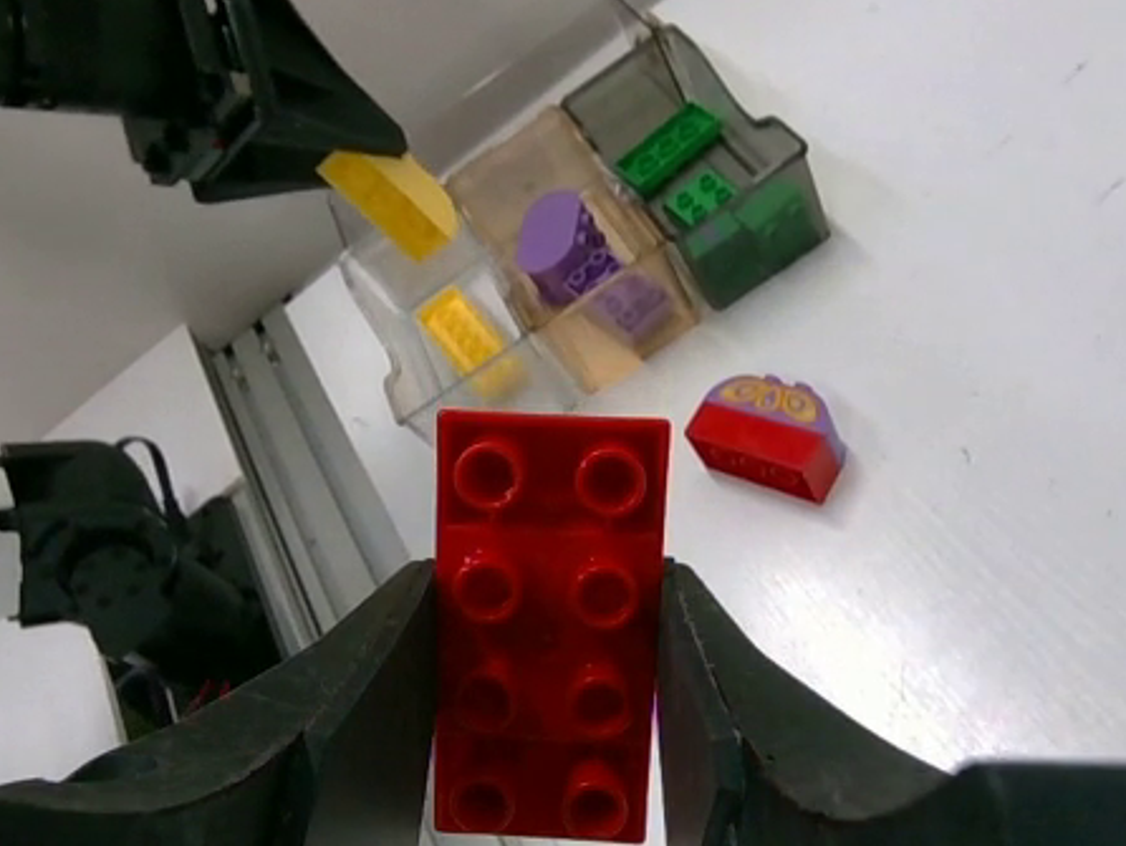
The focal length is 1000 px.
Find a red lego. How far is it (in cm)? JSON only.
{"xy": [549, 556], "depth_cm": 13.6}
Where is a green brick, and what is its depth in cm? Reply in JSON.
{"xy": [695, 127], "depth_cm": 59.4}
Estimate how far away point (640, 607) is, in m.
0.136
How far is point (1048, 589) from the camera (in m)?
0.378
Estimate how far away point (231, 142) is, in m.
0.389
